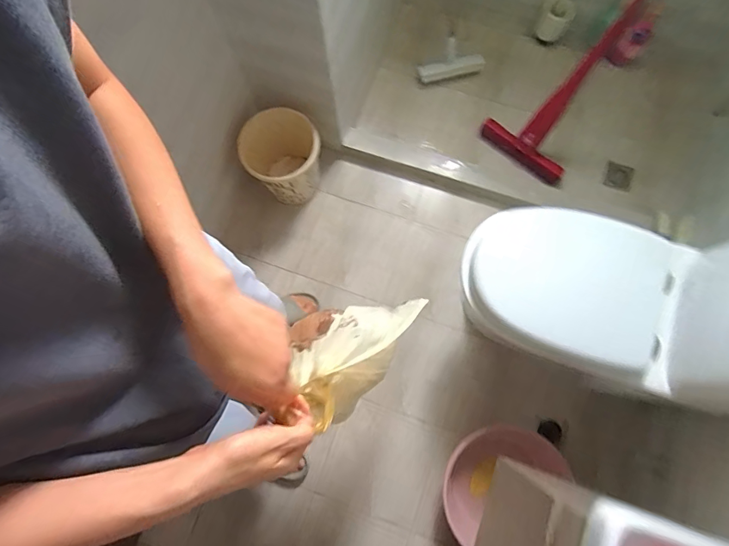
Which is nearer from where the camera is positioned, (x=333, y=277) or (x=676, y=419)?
(x=676, y=419)

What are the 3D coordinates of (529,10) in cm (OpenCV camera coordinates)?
(57.4, -91.3, 150.9)

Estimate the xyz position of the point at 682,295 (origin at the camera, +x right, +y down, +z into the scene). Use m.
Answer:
(0.755, 0.052, 1.030)

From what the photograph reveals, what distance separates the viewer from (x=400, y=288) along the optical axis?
1424mm

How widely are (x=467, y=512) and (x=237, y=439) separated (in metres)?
1.033

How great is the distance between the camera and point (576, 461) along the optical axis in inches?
49.24

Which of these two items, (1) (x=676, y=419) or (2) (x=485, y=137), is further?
(2) (x=485, y=137)

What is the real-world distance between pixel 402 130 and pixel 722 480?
1.315m

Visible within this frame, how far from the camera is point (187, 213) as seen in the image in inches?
14.78

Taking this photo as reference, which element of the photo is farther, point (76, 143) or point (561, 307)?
point (561, 307)

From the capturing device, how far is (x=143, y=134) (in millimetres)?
375

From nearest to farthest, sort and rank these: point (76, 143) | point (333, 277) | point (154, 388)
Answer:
point (76, 143) < point (154, 388) < point (333, 277)

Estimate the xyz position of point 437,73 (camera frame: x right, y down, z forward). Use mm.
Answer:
(257, -701, 1521)

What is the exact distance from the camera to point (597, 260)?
39.92 inches

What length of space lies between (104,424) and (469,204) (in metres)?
1.274

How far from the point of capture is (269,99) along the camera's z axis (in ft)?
4.155

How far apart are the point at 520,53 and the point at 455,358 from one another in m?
1.158

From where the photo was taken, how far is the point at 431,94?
5.134ft

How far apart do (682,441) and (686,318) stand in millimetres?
329

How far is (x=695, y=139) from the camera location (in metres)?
1.334

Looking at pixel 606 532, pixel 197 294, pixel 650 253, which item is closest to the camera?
pixel 197 294

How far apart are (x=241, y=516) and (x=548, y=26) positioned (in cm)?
188.8

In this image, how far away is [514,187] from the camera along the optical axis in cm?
148.0
